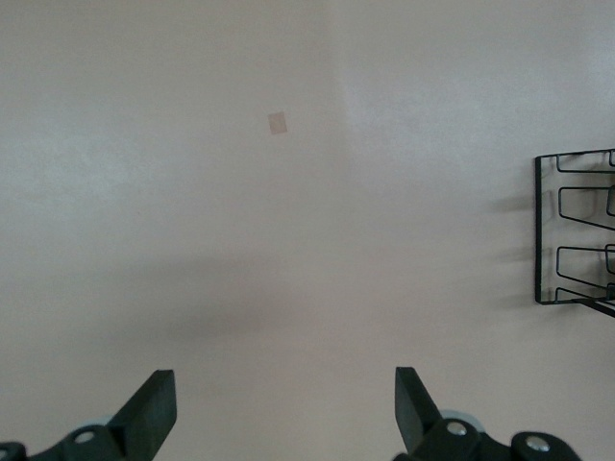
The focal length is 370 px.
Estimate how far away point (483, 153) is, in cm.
54.6
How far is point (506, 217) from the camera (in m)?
0.557
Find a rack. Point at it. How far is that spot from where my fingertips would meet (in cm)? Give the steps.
Where the fingertips would meet: at (287, 375), depth ~ 16.4 cm
Rack: at (575, 181), depth ~ 54.8 cm
Ahead = object depth - fingertip depth = 54.8 - 16.4 = 38.4 cm
Right of the fingertips ~ 40.3 cm
Down from the fingertips ~ -14.0 cm
Straight-line distance = sqrt(ahead**2 + right**2 + down**2) = sqrt(38.4**2 + 40.3**2 + (-14.0)**2) = 57.4 cm
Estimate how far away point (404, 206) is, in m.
0.558
